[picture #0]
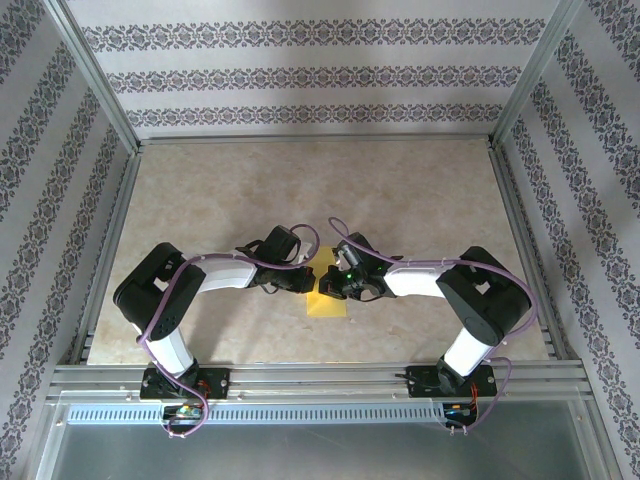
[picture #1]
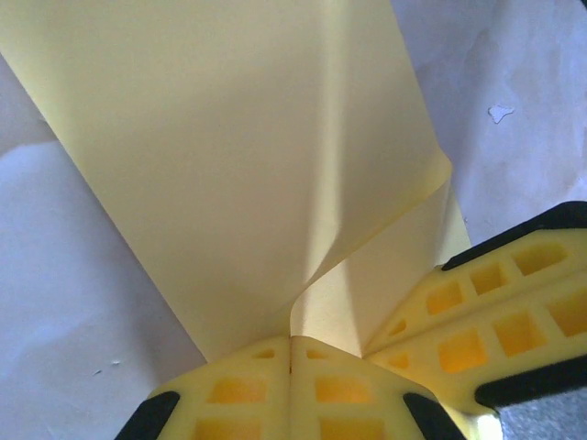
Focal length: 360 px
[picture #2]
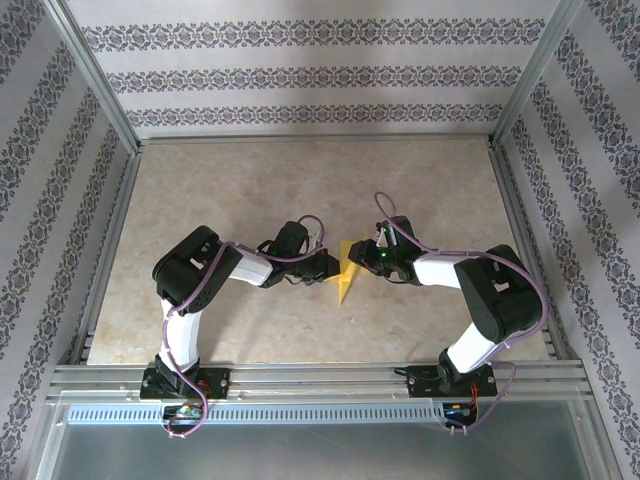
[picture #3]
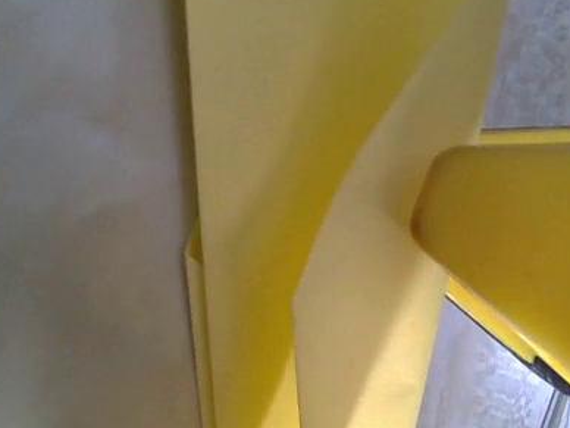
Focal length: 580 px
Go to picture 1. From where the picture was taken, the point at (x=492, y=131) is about 5.4in away.
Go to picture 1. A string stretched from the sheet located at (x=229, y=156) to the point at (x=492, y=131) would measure 4.2in.
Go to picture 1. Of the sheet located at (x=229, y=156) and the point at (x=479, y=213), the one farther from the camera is the point at (x=479, y=213).
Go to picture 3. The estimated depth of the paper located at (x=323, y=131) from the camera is 3.8in.
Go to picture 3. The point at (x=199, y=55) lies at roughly 3.0in from the camera.
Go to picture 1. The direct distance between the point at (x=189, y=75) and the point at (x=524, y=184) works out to 5.6in.
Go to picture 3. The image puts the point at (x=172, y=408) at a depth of 3.2in.
